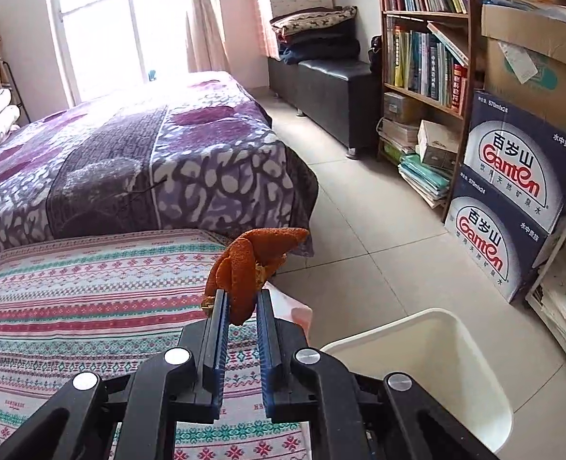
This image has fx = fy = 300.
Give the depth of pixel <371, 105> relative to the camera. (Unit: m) 1.139 m
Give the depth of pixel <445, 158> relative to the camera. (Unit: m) 0.862 m
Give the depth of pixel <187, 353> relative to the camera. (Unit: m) 0.071 m
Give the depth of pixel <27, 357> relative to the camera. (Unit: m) 0.284 m
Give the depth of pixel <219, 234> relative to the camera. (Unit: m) 0.585 m
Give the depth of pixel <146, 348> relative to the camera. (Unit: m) 0.328 m
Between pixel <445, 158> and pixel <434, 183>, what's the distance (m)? 0.097 m
